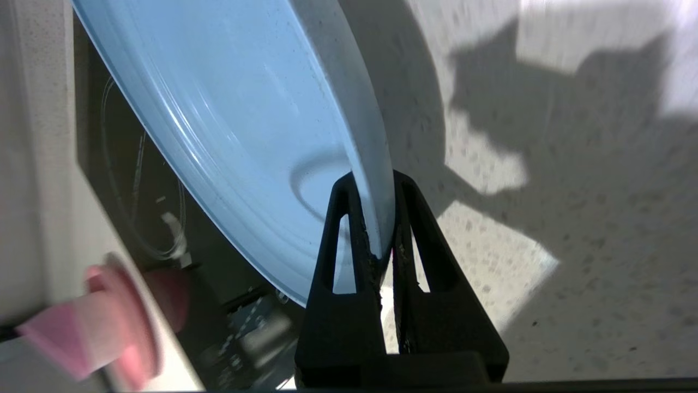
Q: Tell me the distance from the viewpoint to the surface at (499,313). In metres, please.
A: ~0.164 m
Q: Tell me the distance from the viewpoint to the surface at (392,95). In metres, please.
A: ~0.177 m
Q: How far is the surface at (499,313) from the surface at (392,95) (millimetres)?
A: ~116 mm
